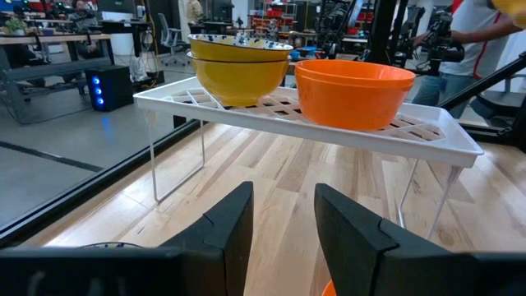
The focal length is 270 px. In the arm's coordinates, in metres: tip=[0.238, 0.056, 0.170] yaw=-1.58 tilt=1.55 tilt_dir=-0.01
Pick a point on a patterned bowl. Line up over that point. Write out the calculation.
Patterned bowl: at (238, 70)
Spot straight below the gripper: below the picture
Error right in the picture ≈ -0.039 m
Error up in the picture ≈ 0.191 m
Picture right, in the arm's axes = (cos(yaw), sin(yaw)) = (cos(-1.58), sin(-1.58)) = (-0.009, -1.000)
Picture up, in the arm's axes = (-sin(yaw), cos(yaw)) = (1.000, -0.009)
Move = error right * picture right + error up * picture up = -0.039 * (-0.009, -1.000) + 0.191 * (1.000, -0.009) = (0.191, 0.037) m
New position = tip + move = (0.238, 0.056) + (0.191, 0.037) = (0.429, 0.093) m
Length of the move = sqrt(0.191^2 + 0.037^2) = 0.195 m
Lined up already (within 0.02 m)? 0.195 >= 0.02, so no
